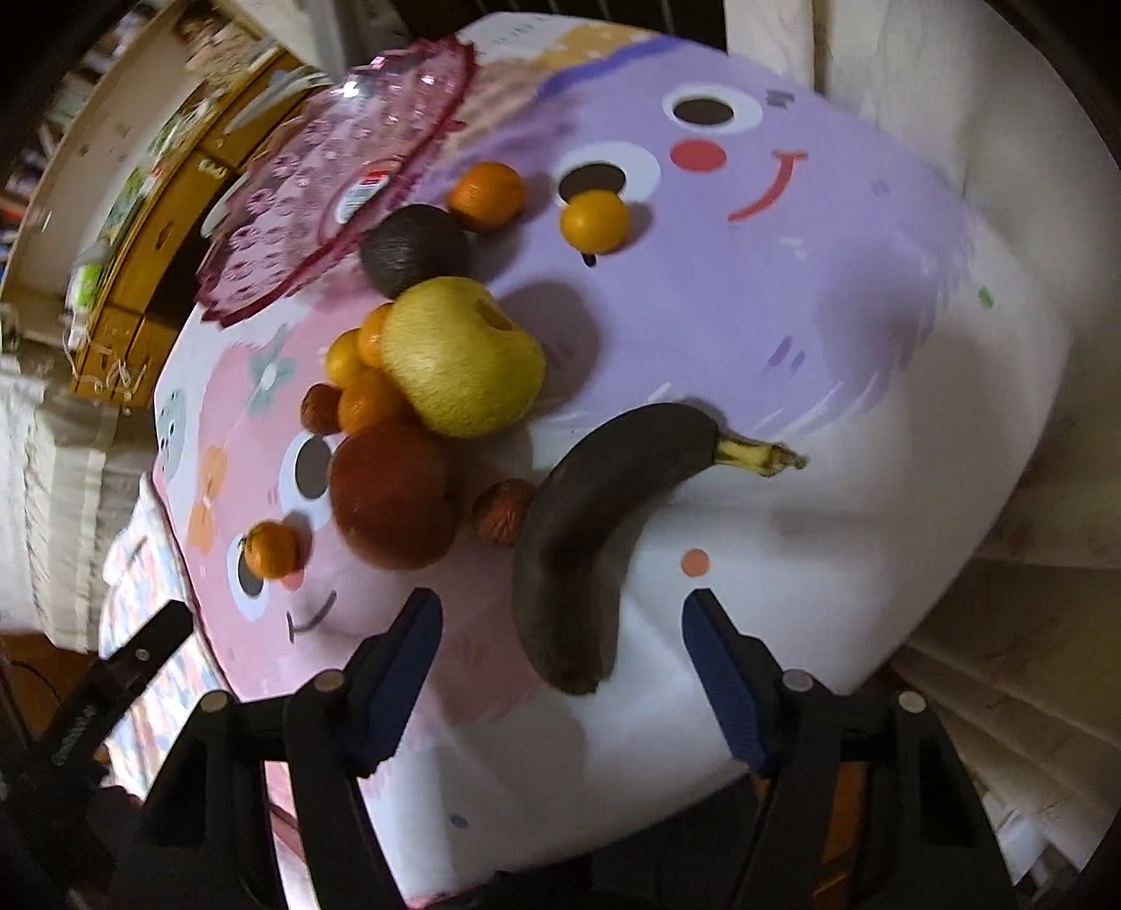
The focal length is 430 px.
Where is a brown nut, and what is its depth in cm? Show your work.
Location: (503, 516)
Opposite edges: (486, 540), (512, 478)
Size in pixels = √((512 − 486)² + (540 − 478)²) = 67 px
Physical size ≈ 2.9 cm
Distance = focal length × physical size / size in pixels = 430 × 2.9 / 67 = 18.6 cm
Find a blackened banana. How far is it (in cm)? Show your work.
Location: (596, 540)
Opposite edges: (519, 638), (718, 424)
Size in pixels = √((718 − 519)² + (638 − 424)²) = 292 px
Physical size ≈ 12.0 cm
Distance = focal length × physical size / size in pixels = 430 × 12.0 / 292 = 17.7 cm
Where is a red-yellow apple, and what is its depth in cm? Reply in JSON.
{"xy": [393, 494], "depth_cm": 15.8}
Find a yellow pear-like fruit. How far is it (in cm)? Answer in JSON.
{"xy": [463, 358], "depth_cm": 14.7}
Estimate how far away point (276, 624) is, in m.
0.249
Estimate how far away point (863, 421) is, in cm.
15.7
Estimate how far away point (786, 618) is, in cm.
16.1
